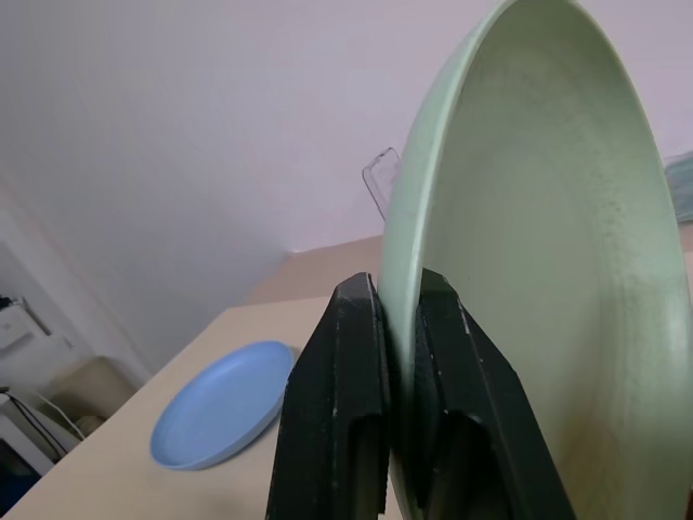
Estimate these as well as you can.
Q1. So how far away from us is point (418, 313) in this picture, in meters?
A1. Maybe 0.070 m.

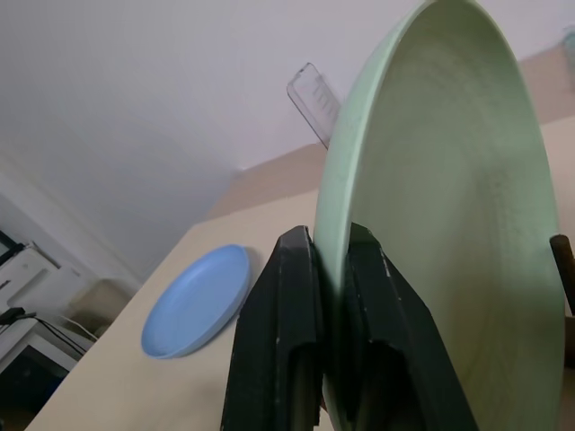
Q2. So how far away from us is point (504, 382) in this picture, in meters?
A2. Maybe 0.159 m.

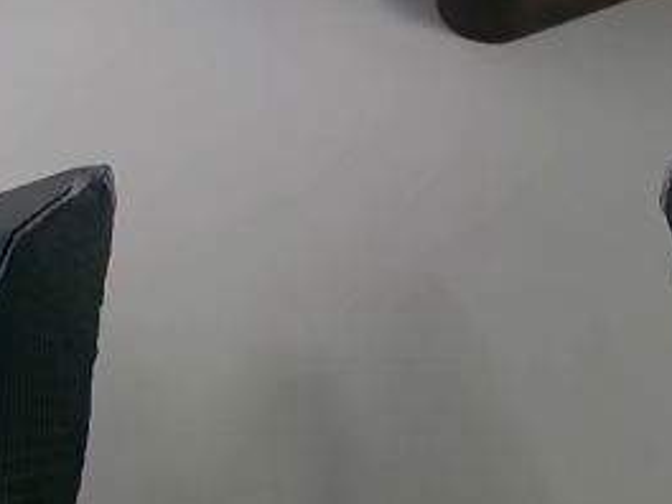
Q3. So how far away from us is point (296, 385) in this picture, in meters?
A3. Maybe 0.138 m.

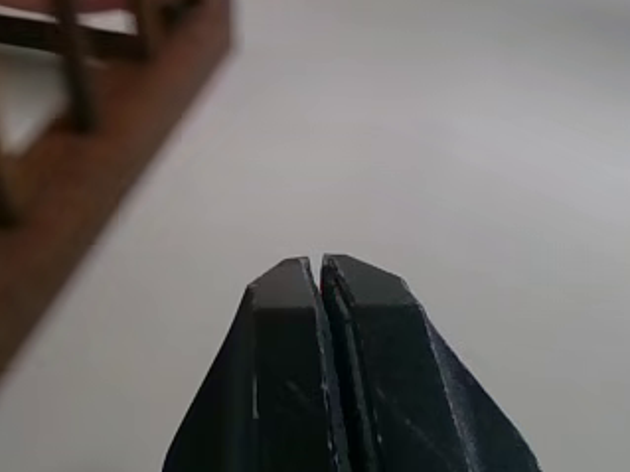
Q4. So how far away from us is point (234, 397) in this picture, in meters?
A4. Maybe 0.071 m.

